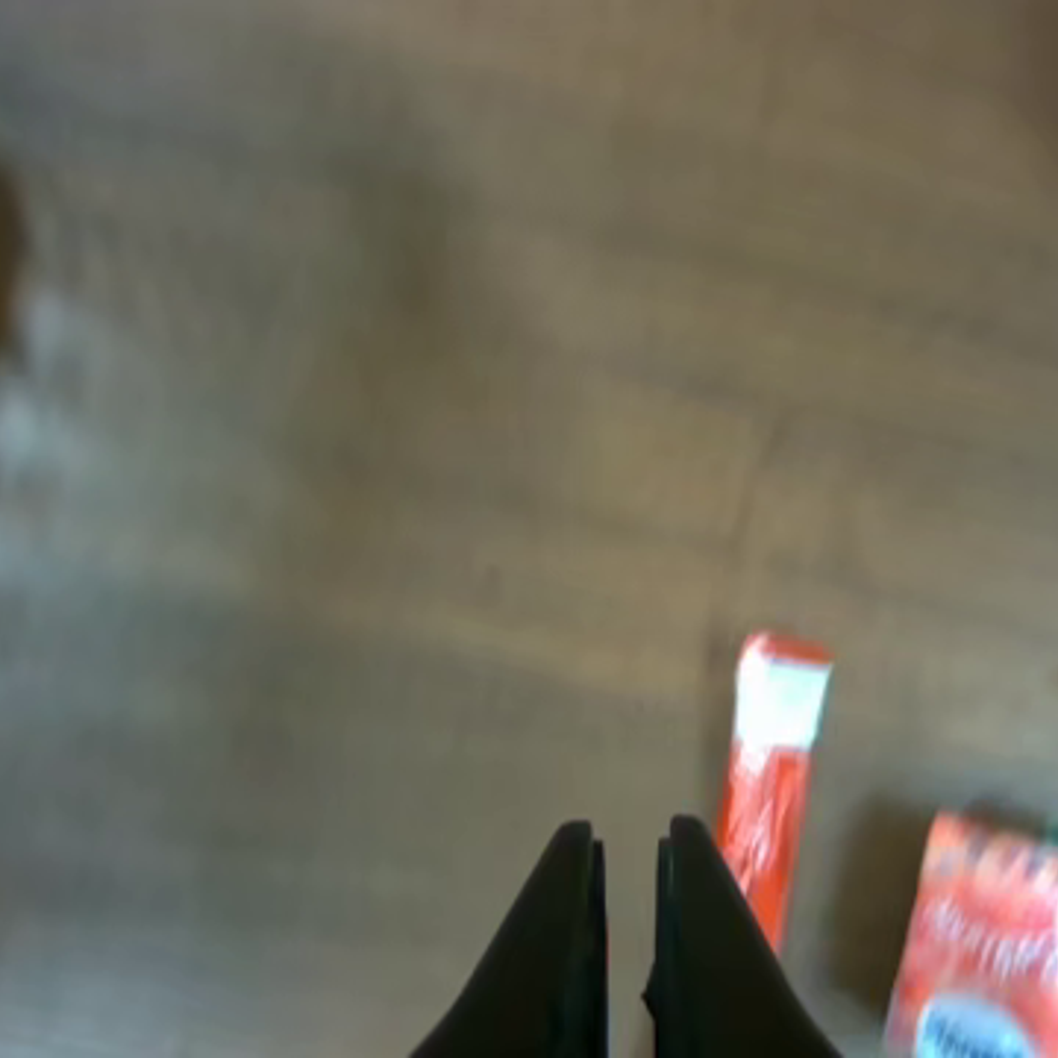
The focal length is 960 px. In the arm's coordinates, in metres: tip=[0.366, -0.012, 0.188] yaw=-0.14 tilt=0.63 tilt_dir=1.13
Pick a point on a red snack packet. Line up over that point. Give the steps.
Red snack packet: pixel (783, 662)
Where the gripper would land: (492, 732)
Offset right in the picture ≈ 0.093 m
Offset up in the picture ≈ 0.022 m
Picture right, in the arm's axes = (cos(yaw), sin(yaw)) = (cos(-0.14), sin(-0.14)) = (0.990, -0.140)
Picture up, in the arm's axes = (-sin(yaw), cos(yaw)) = (0.140, 0.990)
Move = offset right × picture right + offset up × picture up = 0.093 × (0.990, -0.140) + 0.022 × (0.140, 0.990) = (0.095, 0.009) m
Target = tip + move = (0.366, -0.012) + (0.095, 0.009) = (0.461, -0.003) m
Length of the move = √(0.095² + 0.009²) = 0.095 m
Lined up before the move (within 0.02 m)? 0.095 ≥ 0.02, so no
